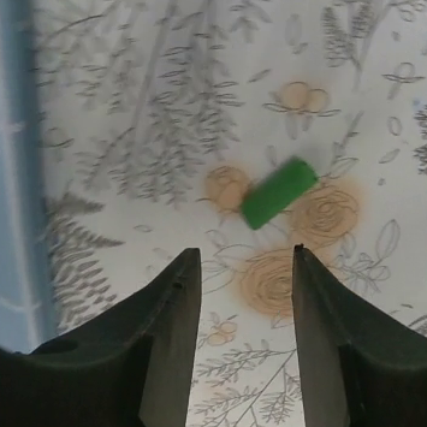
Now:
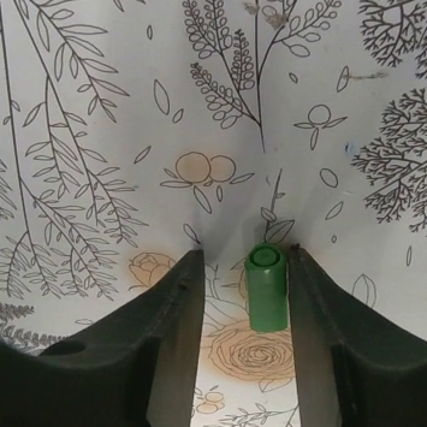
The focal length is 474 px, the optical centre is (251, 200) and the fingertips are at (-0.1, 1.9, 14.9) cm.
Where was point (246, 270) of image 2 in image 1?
[303, 200]
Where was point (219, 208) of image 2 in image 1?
[302, 136]
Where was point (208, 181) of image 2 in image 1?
[302, 109]
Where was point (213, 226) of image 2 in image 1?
[292, 152]
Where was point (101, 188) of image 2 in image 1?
[214, 99]
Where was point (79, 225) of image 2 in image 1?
[181, 130]
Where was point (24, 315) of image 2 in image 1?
[91, 212]
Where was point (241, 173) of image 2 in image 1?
[330, 108]
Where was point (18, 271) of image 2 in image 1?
[106, 165]
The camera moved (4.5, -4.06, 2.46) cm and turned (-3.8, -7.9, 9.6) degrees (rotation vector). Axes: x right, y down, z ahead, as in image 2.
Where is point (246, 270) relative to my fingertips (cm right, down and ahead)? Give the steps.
Match in image 1: (303, 200)
Lens distortion: small
With the camera's turn undone = (303, 200) rotated by (3.8, 7.9, -9.6) degrees = (367, 154)
Disparity in x = 367 − 246 = 121 px
Pixels from centre = 367 − 251 = 116 px
Depth = (focal length × move right − pixels from centre × move ahead) ÷ disparity = (474 × 4.5 − 116 × 2.46) ÷ 121 = (2133 − 285.36) ÷ 121 = 1847.64 ÷ 121 = 15.3 cm
Right of the camera = (x − centre x) × depth ÷ focal length = (246 − 251) × 15.3 ÷ 474 = -0.2 cm
Down from the camera = (y − centre y) × depth ÷ focal length = (270 − 200) × 15.3 ÷ 474 = 2.3 cm
From the fingertips = (right, down, depth) − fingertips = (-0.2, 2.3, 15.3) − (-0.1, 1.9, 14.9) = (-0.1, 0.4, 0.4) cm
Would closing now pinch that exact spot? yes
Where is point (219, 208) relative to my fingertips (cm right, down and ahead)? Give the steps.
Match in image 1: (302, 136)
Lens distortion: small
With the camera's turn undone = (302, 136) rotated by (3.8, 7.9, -9.6) degrees = (356, 88)
Disparity in x = 356 − 219 = 137 px
Pixels from centre = 356 − 251 = 105 px
Depth = (focal length × move right − pixels from centre × move ahead) ÷ disparity = (474 × 4.5 − 105 × 2.46) ÷ 137 = (2133 − 258.3) ÷ 137 = 1874.7 ÷ 137 = 13.7 cm
Right of the camera = (x − centre x) × depth ÷ focal length = (219 − 251) × 13.7 ÷ 474 = -0.9 cm
Down from the camera = (y − centre y) × depth ÷ focal length = (208 − 200) × 13.7 ÷ 474 = 0.2 cm
From the fingertips = (right, down, depth) − fingertips = (-0.9, 0.2, 13.7) − (-0.1, 1.9, 14.9) = (-0.8, -1.7, -1.2) cm
Would closing now pinch that exact spot? no
